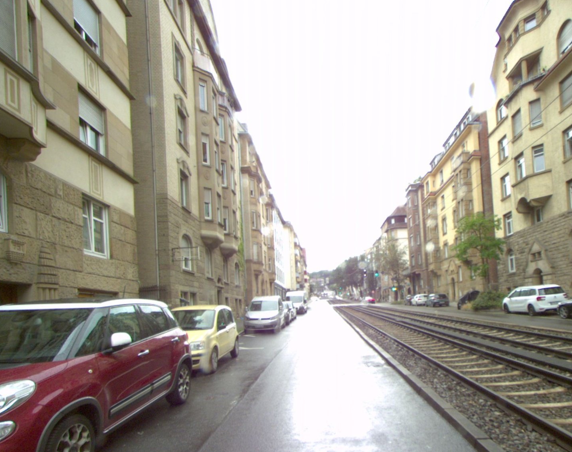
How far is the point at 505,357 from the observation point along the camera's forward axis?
7.92 m

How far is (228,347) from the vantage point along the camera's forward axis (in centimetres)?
915

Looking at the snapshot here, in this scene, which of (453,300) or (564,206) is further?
(453,300)

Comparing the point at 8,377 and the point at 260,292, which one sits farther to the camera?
the point at 260,292

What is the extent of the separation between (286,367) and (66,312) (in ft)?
20.0

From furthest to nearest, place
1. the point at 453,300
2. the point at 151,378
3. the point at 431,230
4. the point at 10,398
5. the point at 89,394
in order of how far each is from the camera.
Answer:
the point at 431,230 → the point at 453,300 → the point at 151,378 → the point at 89,394 → the point at 10,398

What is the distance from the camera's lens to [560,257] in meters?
22.8

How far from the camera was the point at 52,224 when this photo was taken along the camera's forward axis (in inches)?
401

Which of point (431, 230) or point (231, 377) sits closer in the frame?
point (231, 377)

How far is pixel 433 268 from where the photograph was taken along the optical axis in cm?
4816

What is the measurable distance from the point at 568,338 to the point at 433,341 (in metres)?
4.04

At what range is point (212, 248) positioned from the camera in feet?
77.4

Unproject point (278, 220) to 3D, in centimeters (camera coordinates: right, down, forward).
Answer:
(-93, -56, 6023)

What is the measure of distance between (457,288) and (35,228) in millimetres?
42065

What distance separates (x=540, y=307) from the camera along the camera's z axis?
1741 centimetres

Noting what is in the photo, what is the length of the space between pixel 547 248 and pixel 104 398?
29.0 m

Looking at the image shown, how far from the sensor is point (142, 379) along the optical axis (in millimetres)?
4371

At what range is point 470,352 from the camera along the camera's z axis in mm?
8642

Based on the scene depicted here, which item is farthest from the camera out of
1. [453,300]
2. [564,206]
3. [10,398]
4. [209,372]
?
[453,300]

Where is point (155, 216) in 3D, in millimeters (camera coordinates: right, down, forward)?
(-5773, -287, 17596)

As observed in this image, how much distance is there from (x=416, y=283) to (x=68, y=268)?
60291mm

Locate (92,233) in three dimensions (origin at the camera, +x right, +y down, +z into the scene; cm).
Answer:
(-589, 34, 1211)

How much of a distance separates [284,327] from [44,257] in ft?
42.0
